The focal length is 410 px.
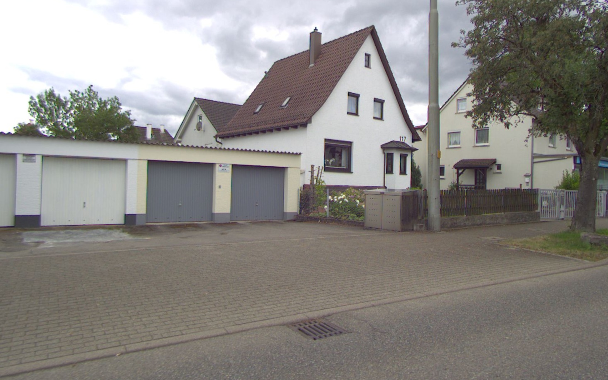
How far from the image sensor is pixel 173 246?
806 centimetres

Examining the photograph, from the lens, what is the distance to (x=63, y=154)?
12.6m

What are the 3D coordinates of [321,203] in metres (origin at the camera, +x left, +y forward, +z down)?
(-0.70, 17.51, 0.52)

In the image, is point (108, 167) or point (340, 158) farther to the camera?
point (340, 158)

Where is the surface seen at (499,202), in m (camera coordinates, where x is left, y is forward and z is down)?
(-6.87, 14.73, 0.43)

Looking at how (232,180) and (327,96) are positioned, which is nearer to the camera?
(232,180)

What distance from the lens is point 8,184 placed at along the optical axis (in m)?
11.8

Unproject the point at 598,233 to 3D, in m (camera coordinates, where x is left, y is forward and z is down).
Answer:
(-7.72, 11.10, 1.09)

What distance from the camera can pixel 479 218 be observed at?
552 inches

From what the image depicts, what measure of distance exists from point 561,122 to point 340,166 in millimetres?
11472

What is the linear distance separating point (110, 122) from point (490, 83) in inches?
1077

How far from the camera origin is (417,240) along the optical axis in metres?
10.1

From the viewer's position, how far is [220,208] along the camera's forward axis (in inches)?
599

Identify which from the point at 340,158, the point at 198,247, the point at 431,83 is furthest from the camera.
the point at 340,158

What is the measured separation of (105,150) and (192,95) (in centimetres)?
2804

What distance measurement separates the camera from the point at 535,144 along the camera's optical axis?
30.1m

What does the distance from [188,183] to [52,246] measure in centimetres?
680

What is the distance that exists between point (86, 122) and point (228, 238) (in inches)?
1139

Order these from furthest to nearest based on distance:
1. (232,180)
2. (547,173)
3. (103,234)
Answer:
1. (547,173)
2. (232,180)
3. (103,234)

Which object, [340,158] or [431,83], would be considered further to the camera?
[340,158]

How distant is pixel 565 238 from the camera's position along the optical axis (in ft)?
34.2

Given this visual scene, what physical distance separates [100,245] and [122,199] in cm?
547

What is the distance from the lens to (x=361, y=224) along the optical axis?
13.1m
